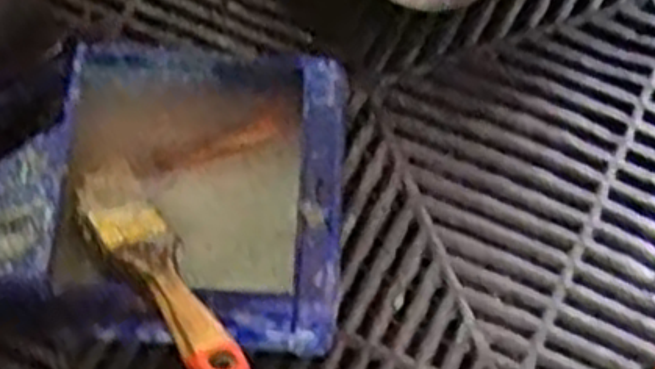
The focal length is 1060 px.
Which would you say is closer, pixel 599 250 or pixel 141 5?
pixel 599 250

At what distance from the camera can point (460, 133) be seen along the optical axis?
0.592m

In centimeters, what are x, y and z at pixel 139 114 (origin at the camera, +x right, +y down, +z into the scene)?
(-9.4, -3.5, 53.1)

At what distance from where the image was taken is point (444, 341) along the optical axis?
52.4 centimetres

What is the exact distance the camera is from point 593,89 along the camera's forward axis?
23.50 inches

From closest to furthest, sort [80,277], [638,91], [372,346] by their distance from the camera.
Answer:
[80,277] < [372,346] < [638,91]

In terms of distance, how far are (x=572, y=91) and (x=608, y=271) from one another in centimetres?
11.0

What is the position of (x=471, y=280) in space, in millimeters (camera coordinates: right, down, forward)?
(73, 49, 542)

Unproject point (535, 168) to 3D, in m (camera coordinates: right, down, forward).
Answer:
(0.113, -0.009, 0.582)

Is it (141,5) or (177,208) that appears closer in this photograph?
(177,208)

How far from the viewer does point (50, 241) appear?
1.556 feet

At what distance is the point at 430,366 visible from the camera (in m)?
0.516

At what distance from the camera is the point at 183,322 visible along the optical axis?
1.425 feet

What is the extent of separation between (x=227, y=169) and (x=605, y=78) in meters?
0.220

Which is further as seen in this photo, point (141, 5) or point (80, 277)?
point (141, 5)

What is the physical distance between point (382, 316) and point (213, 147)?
0.398 ft

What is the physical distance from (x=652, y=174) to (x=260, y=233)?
0.709ft

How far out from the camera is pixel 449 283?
21.27 inches

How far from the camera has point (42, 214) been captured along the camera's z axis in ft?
1.563

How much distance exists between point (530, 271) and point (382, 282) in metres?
0.077

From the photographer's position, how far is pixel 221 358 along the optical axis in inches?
16.21

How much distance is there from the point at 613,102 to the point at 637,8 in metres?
0.062

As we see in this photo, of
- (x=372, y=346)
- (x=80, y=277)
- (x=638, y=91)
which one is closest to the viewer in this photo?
(x=80, y=277)
